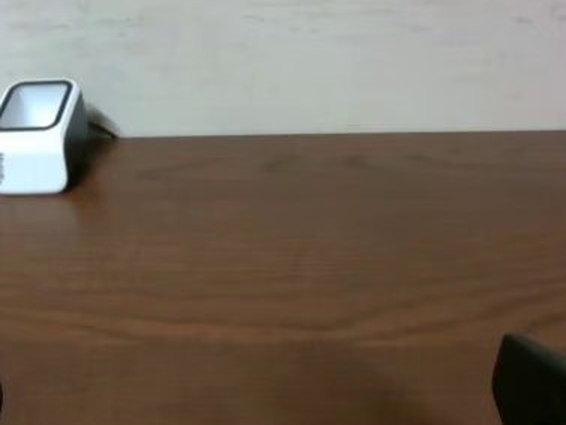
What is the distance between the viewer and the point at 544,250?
1.340 ft

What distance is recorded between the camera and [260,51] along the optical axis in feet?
1.81

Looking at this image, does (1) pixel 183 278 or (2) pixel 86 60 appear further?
(2) pixel 86 60

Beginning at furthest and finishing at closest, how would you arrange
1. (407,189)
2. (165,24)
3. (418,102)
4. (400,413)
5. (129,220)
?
(418,102), (165,24), (407,189), (129,220), (400,413)

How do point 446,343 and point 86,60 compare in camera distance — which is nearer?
point 446,343

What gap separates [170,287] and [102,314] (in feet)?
0.17

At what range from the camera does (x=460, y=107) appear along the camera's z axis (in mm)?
599

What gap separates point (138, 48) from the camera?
54.3cm

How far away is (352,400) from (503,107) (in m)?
0.45

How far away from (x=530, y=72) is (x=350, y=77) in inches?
8.02

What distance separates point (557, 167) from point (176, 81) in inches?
16.76

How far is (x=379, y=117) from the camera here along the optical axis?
0.60m

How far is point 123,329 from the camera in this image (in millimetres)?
324

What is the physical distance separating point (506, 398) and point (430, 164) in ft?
1.53

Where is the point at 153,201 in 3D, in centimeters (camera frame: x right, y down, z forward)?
(-12.7, -1.0, 46.9)

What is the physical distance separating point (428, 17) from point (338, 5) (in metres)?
0.10

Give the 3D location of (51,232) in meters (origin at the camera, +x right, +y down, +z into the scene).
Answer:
(-0.210, 0.018, 0.424)

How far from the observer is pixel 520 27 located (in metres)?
0.55

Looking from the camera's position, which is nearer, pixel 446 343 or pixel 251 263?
pixel 446 343

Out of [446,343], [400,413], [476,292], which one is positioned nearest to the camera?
[400,413]

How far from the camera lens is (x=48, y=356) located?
30.2 cm

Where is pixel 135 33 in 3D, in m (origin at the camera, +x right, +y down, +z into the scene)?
(-0.166, -0.202, 0.534)

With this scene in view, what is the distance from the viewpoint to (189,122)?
59.4cm
